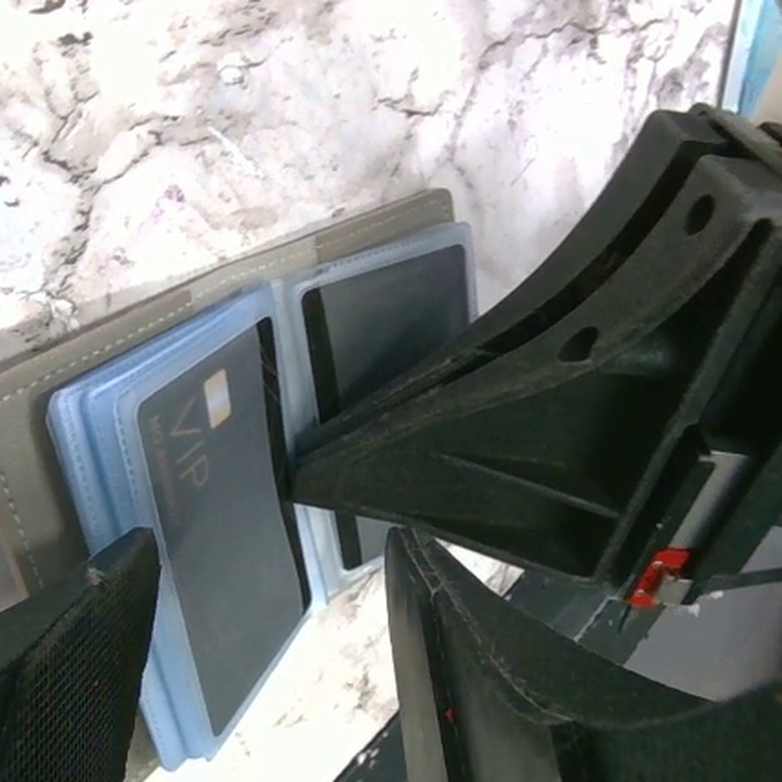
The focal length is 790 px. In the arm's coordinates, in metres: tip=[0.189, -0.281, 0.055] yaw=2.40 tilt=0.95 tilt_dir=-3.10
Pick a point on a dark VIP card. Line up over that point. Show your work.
Dark VIP card: at (208, 420)
Where the gripper would land: (185, 511)
Offset right in the image ≈ 0.009 m
Offset up in the image ≈ 0.017 m
Image right, in the arm's axes = (cos(yaw), sin(yaw)) = (cos(2.40), sin(2.40)) = (-0.737, 0.675)
Image up, in the arm's axes = (-sin(yaw), cos(yaw)) = (-0.675, -0.737)
Move = offset right · image right + offset up · image up = 0.009 · (-0.737, 0.675) + 0.017 · (-0.675, -0.737) = (-0.018, -0.006) m
New position = tip + move = (0.189, -0.281) + (-0.018, -0.006) = (0.171, -0.287) m
Length of the move = √((-0.018)² + (-0.006)²) = 0.019 m
Already lined up (within 0.02 m)? 0.019 < 0.02, so yes
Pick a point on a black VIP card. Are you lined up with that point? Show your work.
Black VIP card: at (385, 318)
Where the gripper would land: (185, 511)
Offset right in the image ≈ 0.071 m
Offset up in the image ≈ 0.035 m
Image right, in the arm's axes = (cos(yaw), sin(yaw)) = (cos(2.40), sin(2.40)) = (-0.737, 0.675)
Image up, in the arm's axes = (-sin(yaw), cos(yaw)) = (-0.675, -0.737)
Move = offset right · image right + offset up · image up = 0.071 · (-0.737, 0.675) + 0.035 · (-0.675, -0.737) = (-0.076, 0.022) m
New position = tip + move = (0.189, -0.281) + (-0.076, 0.022) = (0.113, -0.259) m
Length of the move = √((-0.076)² + 0.022²) = 0.079 m
Lined up (within 0.02 m)? 0.079 ≥ 0.02, so no
